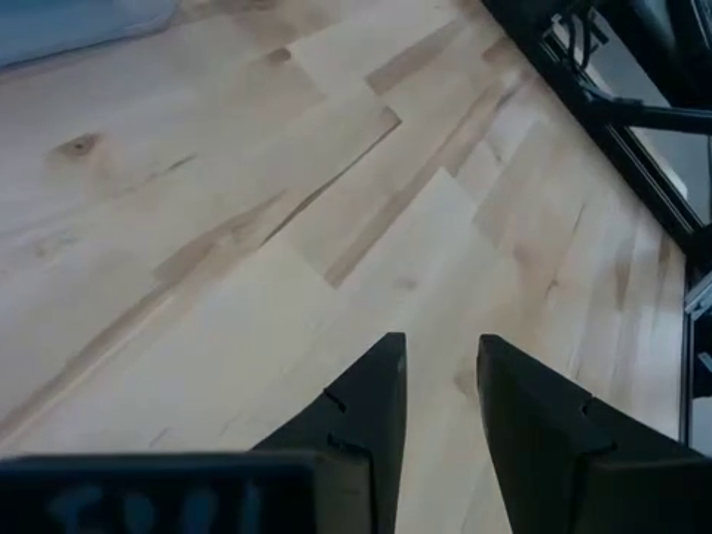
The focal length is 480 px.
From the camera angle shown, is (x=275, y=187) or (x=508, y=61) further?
(x=508, y=61)

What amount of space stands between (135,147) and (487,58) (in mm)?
378

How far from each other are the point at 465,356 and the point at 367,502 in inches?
9.98

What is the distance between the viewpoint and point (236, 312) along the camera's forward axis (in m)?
0.232

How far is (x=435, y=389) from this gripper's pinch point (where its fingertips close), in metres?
0.178

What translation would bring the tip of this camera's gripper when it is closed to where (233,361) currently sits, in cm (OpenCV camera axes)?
(-7.5, 2.2, 11.4)

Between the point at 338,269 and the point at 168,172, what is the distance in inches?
3.89

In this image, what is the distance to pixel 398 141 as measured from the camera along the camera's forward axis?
349 mm

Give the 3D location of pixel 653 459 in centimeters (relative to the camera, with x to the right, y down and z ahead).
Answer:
(3.6, 2.3, 5.4)

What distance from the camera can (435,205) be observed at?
342 millimetres

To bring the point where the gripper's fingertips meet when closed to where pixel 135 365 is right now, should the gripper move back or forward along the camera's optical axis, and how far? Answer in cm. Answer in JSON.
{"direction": "forward", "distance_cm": 9.2}

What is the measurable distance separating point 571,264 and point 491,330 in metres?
0.143

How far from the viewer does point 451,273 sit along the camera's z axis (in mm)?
323

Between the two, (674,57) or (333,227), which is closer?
(333,227)

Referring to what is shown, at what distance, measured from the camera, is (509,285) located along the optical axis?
0.353 meters

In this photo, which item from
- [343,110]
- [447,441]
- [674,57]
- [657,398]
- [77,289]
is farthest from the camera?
[674,57]

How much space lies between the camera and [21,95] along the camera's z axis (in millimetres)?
219

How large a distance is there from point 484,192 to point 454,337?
0.461ft

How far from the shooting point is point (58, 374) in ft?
0.609

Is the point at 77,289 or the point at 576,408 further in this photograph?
the point at 77,289

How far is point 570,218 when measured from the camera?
0.447 metres

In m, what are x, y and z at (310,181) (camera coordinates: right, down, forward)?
(-0.026, -0.050, 0.288)

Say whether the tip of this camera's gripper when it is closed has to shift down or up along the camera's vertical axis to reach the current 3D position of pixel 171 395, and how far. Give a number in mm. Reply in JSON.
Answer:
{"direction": "down", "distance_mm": 32}

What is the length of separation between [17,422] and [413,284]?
20.1cm

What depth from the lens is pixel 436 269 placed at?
31.7cm

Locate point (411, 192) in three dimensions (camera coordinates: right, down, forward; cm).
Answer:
(4.0, -5.2, 33.4)

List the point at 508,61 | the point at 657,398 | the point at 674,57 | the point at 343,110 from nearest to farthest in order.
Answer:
the point at 343,110
the point at 657,398
the point at 508,61
the point at 674,57
